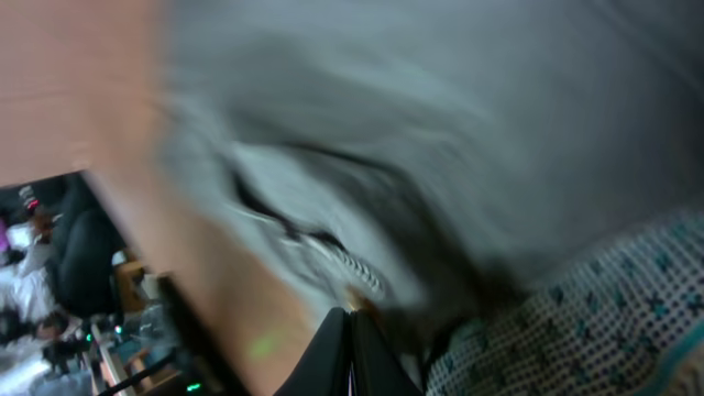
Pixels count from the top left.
Prompt: Is the grey cloth at column 465, row 132 leftward or rightward of the gripper? Use a full sentence.
Response: The side of the gripper that the grey cloth at column 465, row 132 is on is the right.

Prompt: how far forward must the claw go to be level with the grey cloth at column 465, row 132
(Unit: inches) Use a full sentence.
Response: The approach-axis offset between the TCP and the grey cloth at column 465, row 132 is 2.4 in.

